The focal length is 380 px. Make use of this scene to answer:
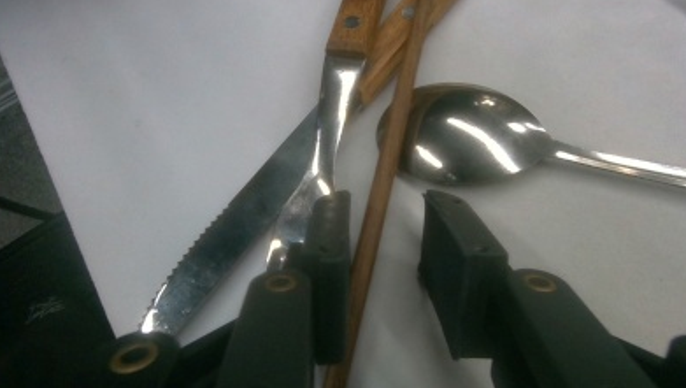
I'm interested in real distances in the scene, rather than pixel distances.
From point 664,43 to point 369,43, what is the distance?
10.3 cm

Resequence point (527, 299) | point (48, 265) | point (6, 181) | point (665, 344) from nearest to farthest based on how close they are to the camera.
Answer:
1. point (527, 299)
2. point (665, 344)
3. point (48, 265)
4. point (6, 181)

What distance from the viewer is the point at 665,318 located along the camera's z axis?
100mm

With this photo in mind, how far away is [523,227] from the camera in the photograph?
0.368ft

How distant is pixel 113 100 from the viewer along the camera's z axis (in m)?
0.146

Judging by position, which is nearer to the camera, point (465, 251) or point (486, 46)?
point (465, 251)

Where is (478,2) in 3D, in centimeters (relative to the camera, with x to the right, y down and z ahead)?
(5.1, -7.3, 14.3)

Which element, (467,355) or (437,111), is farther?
(437,111)

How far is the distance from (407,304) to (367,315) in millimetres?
12

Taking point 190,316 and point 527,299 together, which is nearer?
point 527,299

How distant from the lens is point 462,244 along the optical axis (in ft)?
0.233

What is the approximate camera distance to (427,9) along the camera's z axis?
0.131m

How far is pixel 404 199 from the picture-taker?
119 millimetres

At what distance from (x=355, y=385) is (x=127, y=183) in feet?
0.330

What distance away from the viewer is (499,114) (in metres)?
0.120

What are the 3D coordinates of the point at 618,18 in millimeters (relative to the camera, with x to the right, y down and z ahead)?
(99, -63, 133)

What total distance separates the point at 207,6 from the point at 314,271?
136 mm

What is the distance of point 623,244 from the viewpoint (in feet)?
0.352

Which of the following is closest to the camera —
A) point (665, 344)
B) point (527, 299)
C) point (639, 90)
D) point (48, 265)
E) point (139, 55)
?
point (527, 299)

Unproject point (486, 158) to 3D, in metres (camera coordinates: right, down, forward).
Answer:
(0.045, -0.011, 0.117)

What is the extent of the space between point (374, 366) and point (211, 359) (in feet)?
0.177

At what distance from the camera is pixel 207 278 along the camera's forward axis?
0.115 metres

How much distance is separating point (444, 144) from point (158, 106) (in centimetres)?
10.5
